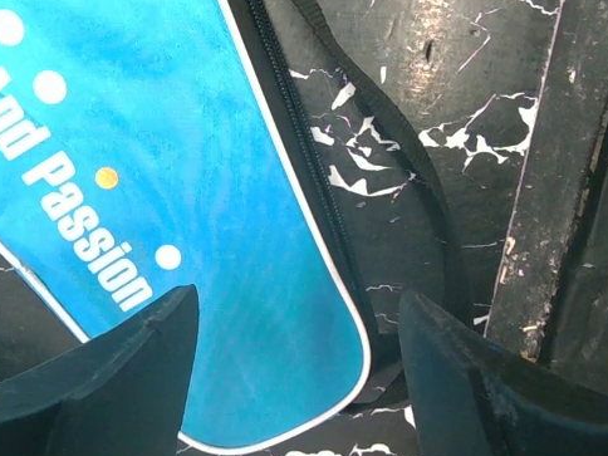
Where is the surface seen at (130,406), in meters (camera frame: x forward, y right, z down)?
(0.095, -0.031, 0.031)

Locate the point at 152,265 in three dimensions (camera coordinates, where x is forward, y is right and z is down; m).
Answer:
(0.219, -0.061, 0.015)

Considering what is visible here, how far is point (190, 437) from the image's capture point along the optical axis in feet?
0.78

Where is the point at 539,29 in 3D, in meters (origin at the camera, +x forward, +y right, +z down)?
(0.209, 0.090, -0.076)

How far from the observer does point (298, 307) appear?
22.3cm

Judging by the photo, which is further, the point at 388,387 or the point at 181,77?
the point at 388,387

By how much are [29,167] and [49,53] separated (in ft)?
0.14

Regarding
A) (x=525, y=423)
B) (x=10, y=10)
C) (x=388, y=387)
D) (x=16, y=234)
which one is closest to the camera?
(x=525, y=423)

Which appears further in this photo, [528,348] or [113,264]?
[528,348]

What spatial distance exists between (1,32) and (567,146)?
8.79 inches

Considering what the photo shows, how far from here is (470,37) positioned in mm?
209

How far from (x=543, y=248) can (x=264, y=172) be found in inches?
5.09

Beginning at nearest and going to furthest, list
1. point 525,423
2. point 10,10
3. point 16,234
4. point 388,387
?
point 525,423
point 10,10
point 16,234
point 388,387

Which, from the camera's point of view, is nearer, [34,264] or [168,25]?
[168,25]

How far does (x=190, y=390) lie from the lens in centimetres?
23.3

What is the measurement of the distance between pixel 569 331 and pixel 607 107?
103 millimetres

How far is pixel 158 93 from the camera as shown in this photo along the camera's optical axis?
200 mm

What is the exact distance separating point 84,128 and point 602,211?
0.711 ft

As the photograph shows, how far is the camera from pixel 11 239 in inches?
8.34

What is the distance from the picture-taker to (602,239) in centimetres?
24.0

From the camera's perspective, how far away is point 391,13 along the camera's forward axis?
206 mm

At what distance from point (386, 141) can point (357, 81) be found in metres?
0.03

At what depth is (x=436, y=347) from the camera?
110mm
